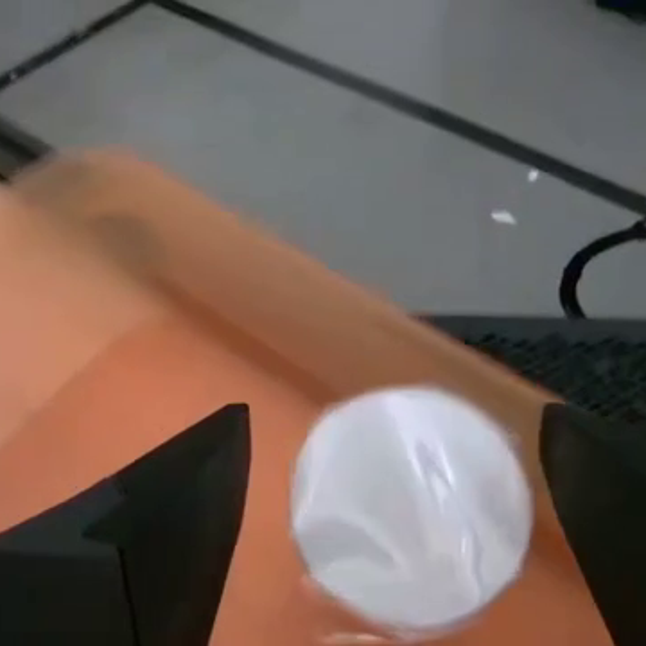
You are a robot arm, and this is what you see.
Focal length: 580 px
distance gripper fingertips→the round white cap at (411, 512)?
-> 0.016 m.
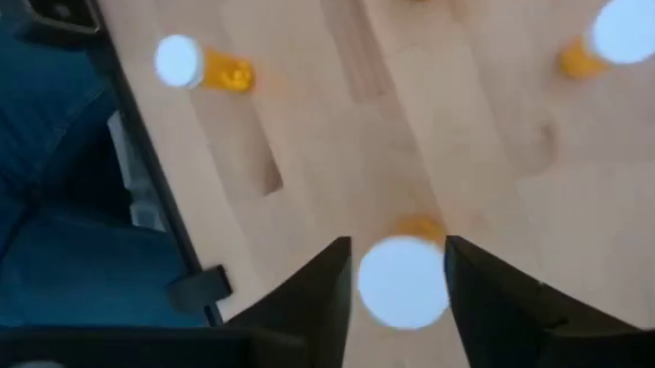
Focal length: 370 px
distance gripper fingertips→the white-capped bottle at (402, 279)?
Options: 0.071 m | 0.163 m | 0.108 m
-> 0.071 m
